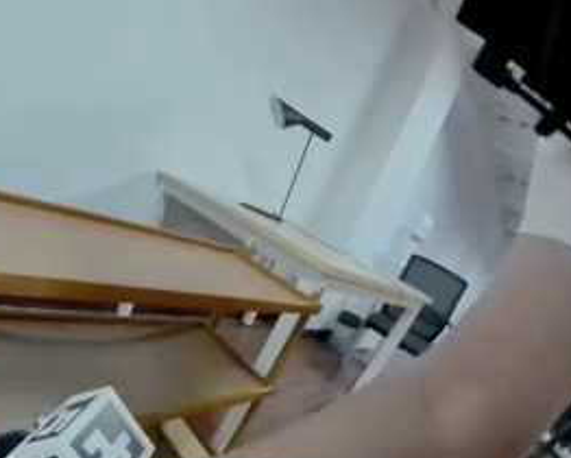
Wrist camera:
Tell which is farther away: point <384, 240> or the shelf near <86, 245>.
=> Point <384, 240> is the more distant one.
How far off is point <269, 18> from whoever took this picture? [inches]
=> The depth is 56.6 inches.
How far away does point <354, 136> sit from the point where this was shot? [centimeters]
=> I'd estimate 214.1 centimeters.
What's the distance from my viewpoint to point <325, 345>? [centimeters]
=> 229.1 centimeters.
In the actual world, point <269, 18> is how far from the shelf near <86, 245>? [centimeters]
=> It's about 146.1 centimeters.
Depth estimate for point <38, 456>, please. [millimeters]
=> Somewhere near 130 millimeters.
